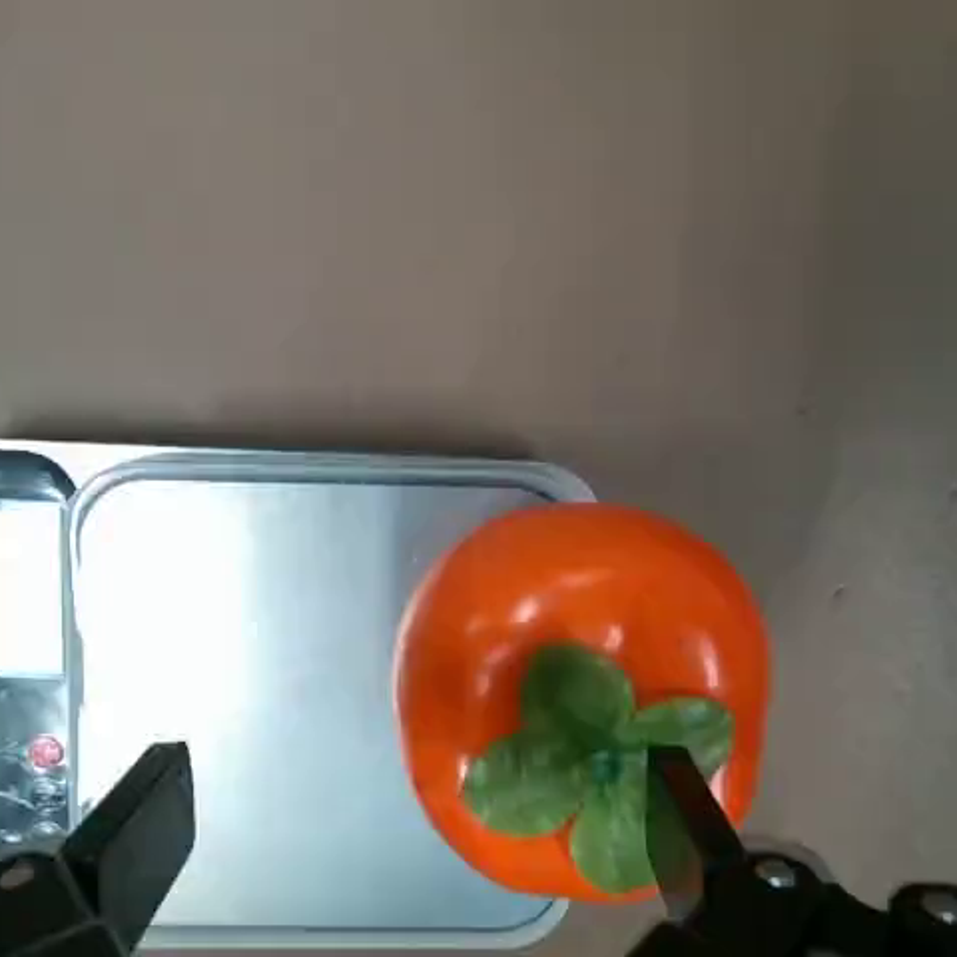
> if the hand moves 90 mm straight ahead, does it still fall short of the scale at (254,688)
Nope.
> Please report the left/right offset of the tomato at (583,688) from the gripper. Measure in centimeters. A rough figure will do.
Approximately 3 cm right.
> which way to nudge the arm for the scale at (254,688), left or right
I'm going with left.
